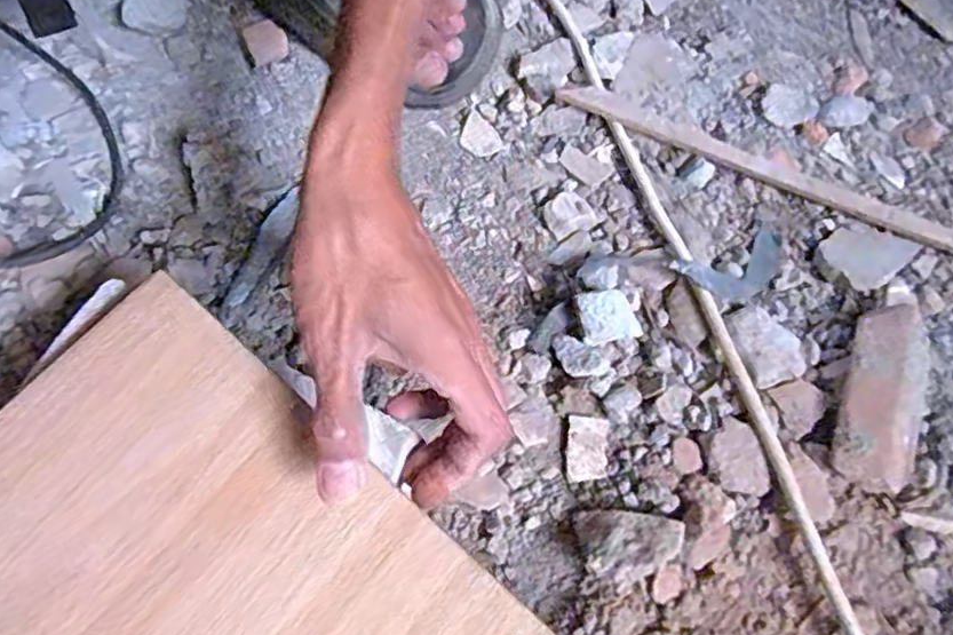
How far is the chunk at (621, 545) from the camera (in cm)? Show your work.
Endpoints: (572, 527), (685, 536)
Physical size ≈ 6.5 cm
Apparent size = √((685 − 572)² + (536 − 527)²) = 113 px
Focal length ≈ 690 px
Depth = focal length × physical size / apparent size = 690 × 6.5 / 113 = 39.7 cm
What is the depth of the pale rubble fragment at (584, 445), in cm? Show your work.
Endpoints: (588, 416), (584, 483)
Physical size ≈ 4.2 cm
Apparent size = √((588 − 584)² + (483 − 416)²) = 67 px
Depth = focal length × physical size / apparent size = 690 × 4.2 / 67 = 43.3 cm
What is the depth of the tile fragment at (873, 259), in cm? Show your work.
Endpoints: (819, 242), (901, 271)
Physical size ≈ 6.0 cm
Apparent size = √((901 − 819)² + (271 − 242)²) = 87 px
Depth = focal length × physical size / apparent size = 690 × 6.0 / 87 = 47.6 cm
